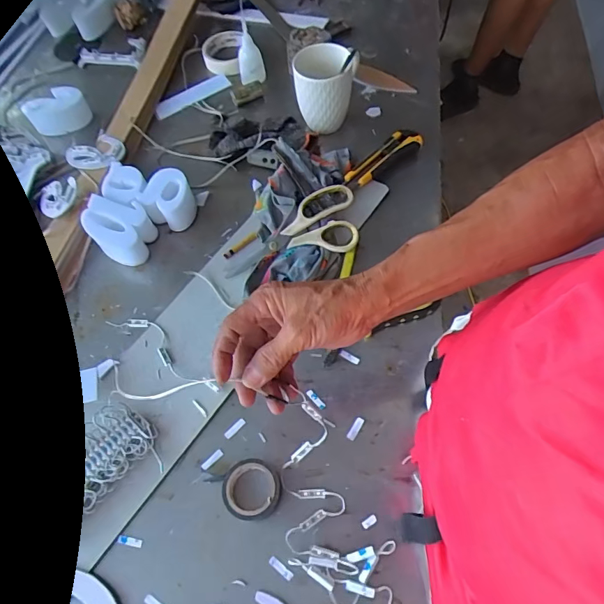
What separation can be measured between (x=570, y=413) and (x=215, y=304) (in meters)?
0.413

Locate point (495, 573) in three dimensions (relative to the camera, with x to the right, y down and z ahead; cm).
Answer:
(12.0, 16.9, 28.1)

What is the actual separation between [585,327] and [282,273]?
0.365 m

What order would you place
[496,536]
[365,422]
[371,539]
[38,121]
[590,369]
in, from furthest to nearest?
[38,121], [365,422], [371,539], [496,536], [590,369]

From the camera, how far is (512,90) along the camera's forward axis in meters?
1.829

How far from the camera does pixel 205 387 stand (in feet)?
1.680

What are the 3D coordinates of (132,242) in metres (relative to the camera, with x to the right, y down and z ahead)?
(-0.218, -0.077, 0.583)

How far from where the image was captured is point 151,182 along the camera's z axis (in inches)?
24.34

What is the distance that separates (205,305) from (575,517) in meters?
0.437

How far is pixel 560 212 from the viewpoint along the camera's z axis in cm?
35.2

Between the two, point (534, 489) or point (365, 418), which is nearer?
point (534, 489)

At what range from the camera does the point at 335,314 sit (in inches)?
14.18

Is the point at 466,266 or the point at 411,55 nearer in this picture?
the point at 466,266

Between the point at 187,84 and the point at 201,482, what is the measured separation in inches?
24.55

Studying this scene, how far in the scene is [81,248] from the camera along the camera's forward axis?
0.617m

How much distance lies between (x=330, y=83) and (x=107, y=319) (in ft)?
1.407

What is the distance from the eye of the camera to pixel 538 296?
306 mm

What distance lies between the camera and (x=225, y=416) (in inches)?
19.52

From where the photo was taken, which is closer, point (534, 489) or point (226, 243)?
point (534, 489)

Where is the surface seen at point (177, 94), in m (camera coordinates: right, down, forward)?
(-0.204, -0.341, 0.742)

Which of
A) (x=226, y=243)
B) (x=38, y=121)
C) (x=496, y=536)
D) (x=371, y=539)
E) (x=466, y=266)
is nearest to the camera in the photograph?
(x=496, y=536)

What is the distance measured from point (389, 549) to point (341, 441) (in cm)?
10.7

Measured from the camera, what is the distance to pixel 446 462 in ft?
1.019
